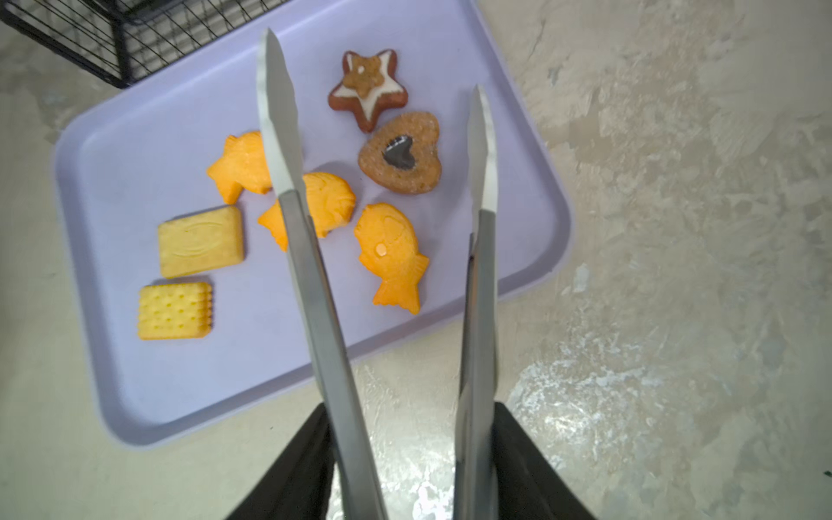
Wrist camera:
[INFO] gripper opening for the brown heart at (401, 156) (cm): 5
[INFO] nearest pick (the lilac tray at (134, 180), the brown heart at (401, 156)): brown heart
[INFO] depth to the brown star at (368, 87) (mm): 186
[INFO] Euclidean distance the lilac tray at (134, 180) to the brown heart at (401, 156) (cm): 21
